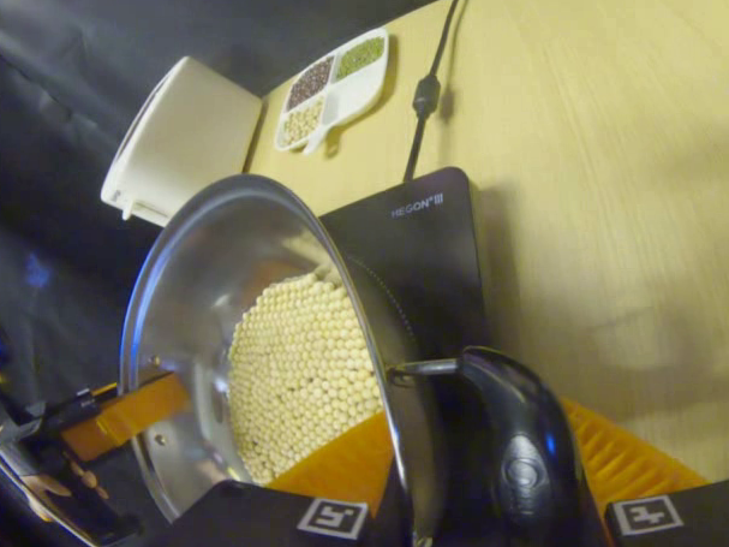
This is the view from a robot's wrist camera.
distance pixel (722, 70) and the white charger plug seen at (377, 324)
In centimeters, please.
This image doesn't seem to have a white charger plug in it.

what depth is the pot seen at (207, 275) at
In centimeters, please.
In camera coordinates, the pot seen at (207, 275) has a depth of 24.9 cm.

